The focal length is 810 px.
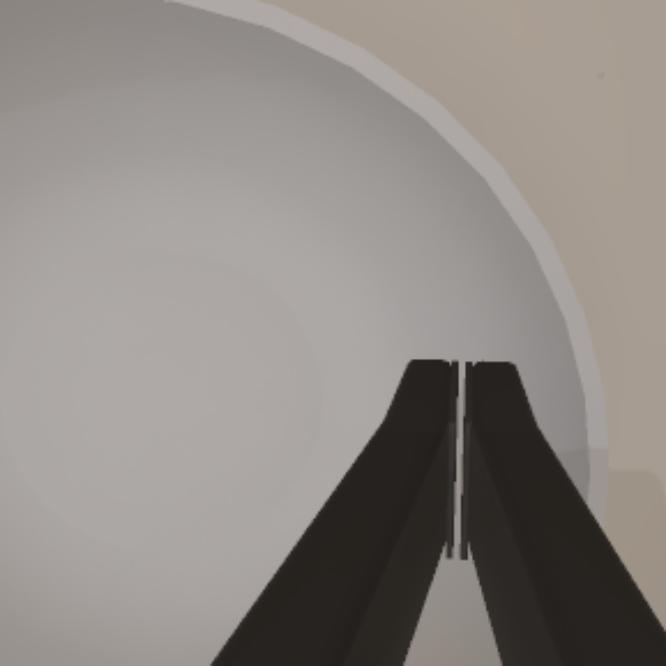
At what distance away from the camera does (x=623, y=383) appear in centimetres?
16.4

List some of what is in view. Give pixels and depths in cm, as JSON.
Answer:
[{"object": "bowl", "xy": [123, 390], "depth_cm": 16.0}]

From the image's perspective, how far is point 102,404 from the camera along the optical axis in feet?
0.527

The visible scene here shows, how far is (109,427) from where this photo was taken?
16.2 centimetres

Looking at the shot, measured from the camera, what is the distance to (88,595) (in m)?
0.169

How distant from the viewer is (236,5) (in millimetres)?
104

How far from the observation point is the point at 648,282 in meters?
0.158

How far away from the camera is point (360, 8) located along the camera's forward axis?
145 millimetres
